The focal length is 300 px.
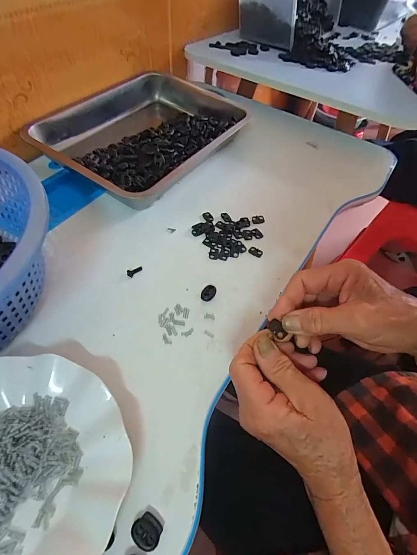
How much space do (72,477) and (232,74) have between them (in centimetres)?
67.7

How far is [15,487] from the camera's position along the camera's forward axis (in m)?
0.22

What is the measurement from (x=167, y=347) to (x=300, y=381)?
13.7cm

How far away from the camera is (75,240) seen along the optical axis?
384mm

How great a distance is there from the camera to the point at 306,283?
0.863ft

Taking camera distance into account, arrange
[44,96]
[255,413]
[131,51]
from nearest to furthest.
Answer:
1. [255,413]
2. [44,96]
3. [131,51]

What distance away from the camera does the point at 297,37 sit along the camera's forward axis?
63.5cm

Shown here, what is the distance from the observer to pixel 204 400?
28.1 cm

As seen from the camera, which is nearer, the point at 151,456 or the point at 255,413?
the point at 255,413

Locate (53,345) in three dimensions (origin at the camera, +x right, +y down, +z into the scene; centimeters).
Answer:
(-15.5, 6.8, 29.8)

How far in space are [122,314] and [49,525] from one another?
178mm

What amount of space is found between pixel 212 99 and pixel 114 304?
442 mm

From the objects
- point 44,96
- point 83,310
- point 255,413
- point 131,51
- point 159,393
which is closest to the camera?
point 255,413

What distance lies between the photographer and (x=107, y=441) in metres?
0.23

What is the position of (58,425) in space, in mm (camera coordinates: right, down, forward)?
(-127, 126, 253)

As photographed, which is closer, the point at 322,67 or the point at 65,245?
the point at 65,245

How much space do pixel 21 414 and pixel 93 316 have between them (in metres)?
0.11

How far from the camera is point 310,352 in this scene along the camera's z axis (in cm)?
26.5

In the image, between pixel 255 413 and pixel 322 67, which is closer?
pixel 255 413

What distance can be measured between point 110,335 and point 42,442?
10.7 cm

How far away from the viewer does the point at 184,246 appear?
1.273ft

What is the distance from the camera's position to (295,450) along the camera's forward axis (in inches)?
8.50

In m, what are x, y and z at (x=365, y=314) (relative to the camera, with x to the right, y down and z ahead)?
(0.120, 0.028, 0.228)
